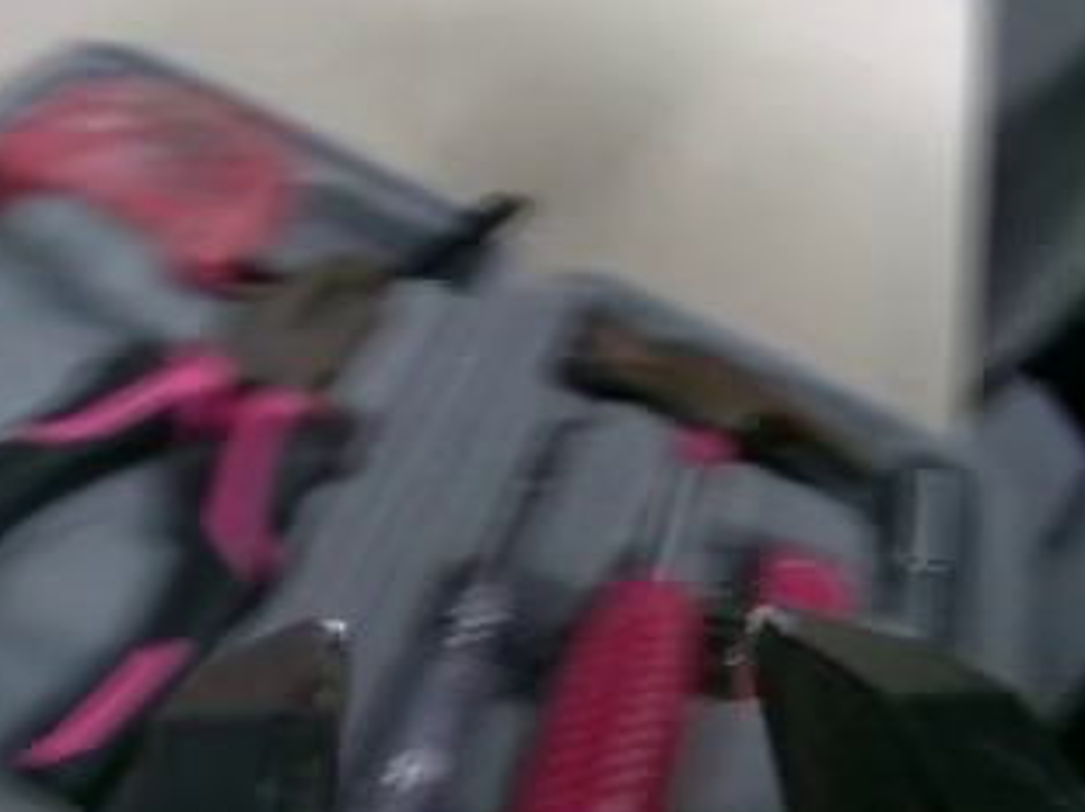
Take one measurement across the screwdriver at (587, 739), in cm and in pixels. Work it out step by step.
True size ≈ 2.2 cm
Edges: (541, 729), (674, 759)
Size in the image = sqrt((674 - 541)^2 + (759 - 729)^2) = 136 px
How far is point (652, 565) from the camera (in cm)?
26.5
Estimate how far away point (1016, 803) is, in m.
0.07
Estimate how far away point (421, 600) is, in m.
0.24
